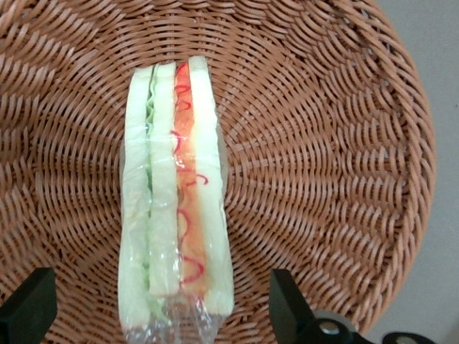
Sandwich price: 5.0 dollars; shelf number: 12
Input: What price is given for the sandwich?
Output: The sandwich is priced at 5.0 dollars.
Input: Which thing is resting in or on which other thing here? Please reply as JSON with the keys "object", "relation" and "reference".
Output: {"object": "sandwich", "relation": "in", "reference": "wicker basket"}
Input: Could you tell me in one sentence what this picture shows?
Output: A plastic-wrapped sandwich lies in a round brown wicker basket, with the dark tips of a gripper visible at the bottom of the picture.
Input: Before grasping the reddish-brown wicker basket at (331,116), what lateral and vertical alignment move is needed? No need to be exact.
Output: Right: 11 centimeters, up: 7 centimeters.
